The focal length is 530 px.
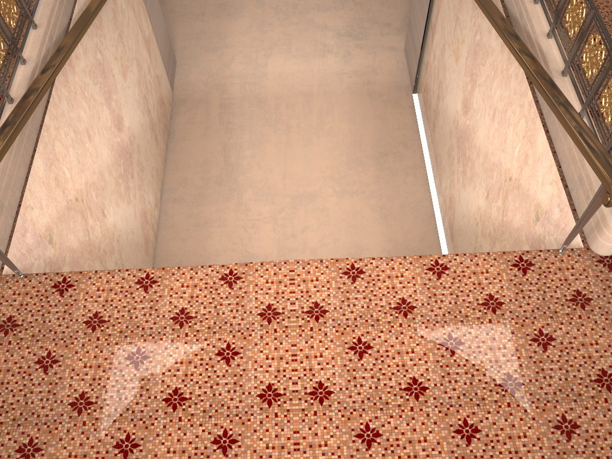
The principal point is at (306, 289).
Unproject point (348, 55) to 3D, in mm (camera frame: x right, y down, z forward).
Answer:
(719, -3994, 8985)

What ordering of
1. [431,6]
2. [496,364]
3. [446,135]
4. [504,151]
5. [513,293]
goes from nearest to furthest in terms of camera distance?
1. [496,364]
2. [513,293]
3. [504,151]
4. [446,135]
5. [431,6]

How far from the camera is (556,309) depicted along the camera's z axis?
3.36 m

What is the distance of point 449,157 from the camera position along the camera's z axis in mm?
6806

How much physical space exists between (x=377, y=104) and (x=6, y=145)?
6239 mm

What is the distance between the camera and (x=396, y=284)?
3.49 meters

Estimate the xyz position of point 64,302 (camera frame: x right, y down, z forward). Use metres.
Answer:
(-1.61, 0.08, 3.50)

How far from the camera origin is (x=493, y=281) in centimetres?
348

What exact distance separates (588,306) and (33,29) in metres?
4.84

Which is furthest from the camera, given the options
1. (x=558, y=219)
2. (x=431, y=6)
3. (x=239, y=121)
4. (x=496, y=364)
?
(x=239, y=121)

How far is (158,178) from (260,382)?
5209 mm

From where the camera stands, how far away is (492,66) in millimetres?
5114

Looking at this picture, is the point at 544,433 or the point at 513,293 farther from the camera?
the point at 513,293

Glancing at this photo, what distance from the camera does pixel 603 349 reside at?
10.6 feet

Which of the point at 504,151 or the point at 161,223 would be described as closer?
the point at 504,151

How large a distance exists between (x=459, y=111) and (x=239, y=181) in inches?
126

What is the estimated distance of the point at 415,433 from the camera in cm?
302

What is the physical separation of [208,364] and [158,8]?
6.94m

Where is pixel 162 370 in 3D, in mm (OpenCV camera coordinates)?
(-883, 499, 3247)

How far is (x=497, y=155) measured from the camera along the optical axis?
510 centimetres

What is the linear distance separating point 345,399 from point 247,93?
6.83 meters

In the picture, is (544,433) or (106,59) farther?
(106,59)

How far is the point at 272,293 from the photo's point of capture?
3483 millimetres
